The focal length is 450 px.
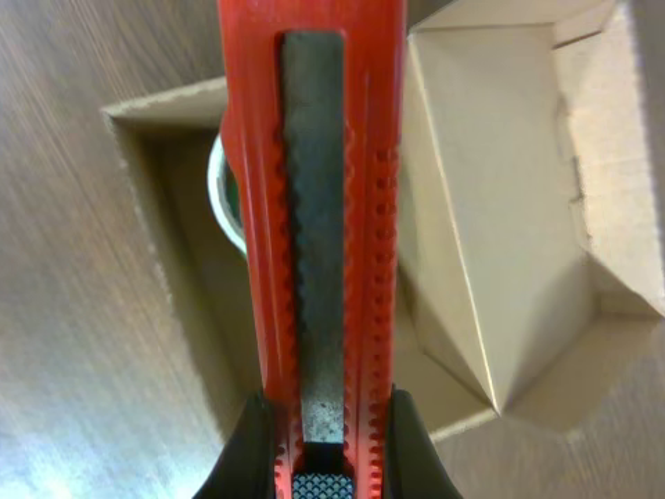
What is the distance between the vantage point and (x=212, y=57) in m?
0.280

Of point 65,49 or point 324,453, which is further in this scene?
point 65,49

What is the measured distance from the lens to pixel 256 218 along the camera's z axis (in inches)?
2.62

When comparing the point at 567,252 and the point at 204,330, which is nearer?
the point at 204,330

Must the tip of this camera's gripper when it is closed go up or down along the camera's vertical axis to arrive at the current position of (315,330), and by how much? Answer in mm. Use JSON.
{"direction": "up", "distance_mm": 21}

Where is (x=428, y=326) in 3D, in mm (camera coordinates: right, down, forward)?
(62, 50, 291)

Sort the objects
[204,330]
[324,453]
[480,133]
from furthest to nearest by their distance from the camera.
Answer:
[204,330]
[480,133]
[324,453]

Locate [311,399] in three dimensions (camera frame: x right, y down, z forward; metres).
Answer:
(-0.004, 0.027, 0.081)

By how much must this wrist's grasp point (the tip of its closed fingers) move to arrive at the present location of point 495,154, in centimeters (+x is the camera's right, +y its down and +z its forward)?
(8.6, -8.4, 14.1)

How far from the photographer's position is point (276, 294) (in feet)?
0.234

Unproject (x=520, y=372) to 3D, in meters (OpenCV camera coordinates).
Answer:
(0.104, 0.068, 0.249)

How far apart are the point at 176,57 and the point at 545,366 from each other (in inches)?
11.45

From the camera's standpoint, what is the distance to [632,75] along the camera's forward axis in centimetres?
24.0

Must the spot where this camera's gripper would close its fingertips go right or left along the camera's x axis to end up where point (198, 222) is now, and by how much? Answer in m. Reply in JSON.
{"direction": "left", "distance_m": 0.085}

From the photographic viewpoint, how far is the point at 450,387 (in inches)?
10.51

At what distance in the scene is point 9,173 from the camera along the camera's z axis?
264mm

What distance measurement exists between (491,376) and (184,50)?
261mm

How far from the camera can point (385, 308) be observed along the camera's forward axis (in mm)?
71

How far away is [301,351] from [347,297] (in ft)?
0.046

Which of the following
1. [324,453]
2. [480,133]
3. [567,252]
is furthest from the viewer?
[567,252]

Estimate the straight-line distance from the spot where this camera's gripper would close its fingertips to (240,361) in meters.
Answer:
0.218

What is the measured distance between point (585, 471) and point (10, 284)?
1.475 ft

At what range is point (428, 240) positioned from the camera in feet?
0.822

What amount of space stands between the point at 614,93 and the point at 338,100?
25.7 centimetres

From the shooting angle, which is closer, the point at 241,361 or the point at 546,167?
the point at 546,167

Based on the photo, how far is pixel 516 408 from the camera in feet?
0.788

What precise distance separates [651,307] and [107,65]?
1.204 ft
